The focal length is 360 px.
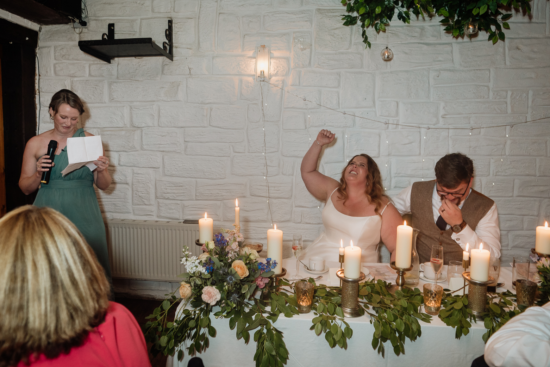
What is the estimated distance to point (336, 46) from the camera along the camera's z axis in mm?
2750

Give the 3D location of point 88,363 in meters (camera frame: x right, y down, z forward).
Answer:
(-0.41, 0.40, 0.81)

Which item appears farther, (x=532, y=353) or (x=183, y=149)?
(x=183, y=149)

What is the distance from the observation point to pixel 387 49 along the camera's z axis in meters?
2.64

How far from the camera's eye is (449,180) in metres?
2.15

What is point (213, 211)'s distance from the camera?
298 centimetres

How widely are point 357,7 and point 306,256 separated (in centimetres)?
180

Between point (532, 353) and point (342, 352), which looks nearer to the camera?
point (532, 353)

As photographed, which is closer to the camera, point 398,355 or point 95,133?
point 398,355

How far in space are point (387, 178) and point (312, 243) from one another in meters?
0.82

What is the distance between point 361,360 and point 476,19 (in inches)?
96.7

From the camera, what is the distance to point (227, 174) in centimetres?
295

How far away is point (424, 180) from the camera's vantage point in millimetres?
2696

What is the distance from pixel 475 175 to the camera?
275 cm

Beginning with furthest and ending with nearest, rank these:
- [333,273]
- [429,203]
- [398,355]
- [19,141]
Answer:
[19,141] > [429,203] > [333,273] > [398,355]

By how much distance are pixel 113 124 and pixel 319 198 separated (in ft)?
5.92

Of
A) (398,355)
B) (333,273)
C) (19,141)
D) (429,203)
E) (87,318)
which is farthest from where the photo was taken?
(19,141)

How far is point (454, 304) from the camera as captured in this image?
1362mm

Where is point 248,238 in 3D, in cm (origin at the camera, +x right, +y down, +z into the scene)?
(-22, 46, 298)

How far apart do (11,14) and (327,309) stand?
3079 mm

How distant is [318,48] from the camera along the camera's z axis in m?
2.77

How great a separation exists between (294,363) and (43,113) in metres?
2.87

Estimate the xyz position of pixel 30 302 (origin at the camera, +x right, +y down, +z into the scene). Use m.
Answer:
(-0.49, 0.24, 0.73)
